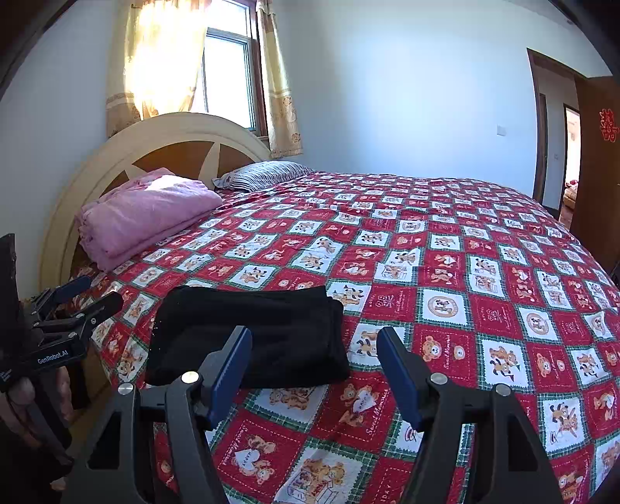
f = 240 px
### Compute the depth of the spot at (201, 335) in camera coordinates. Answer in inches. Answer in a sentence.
The z-distance from the camera to the spot at (201, 335) is 12.1 inches.

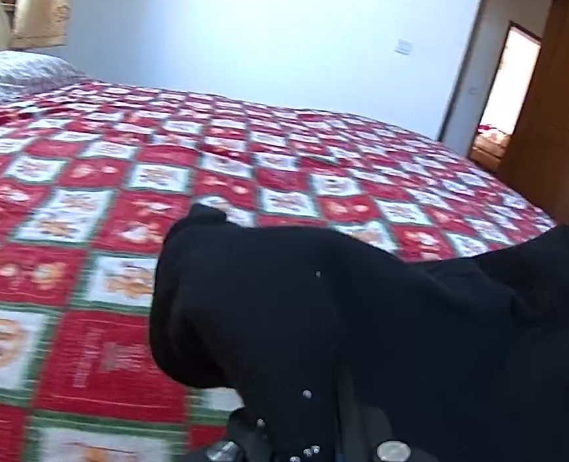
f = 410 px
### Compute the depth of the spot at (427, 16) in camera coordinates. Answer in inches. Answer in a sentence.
The z-distance from the camera to the spot at (427, 16) is 86.2 inches.

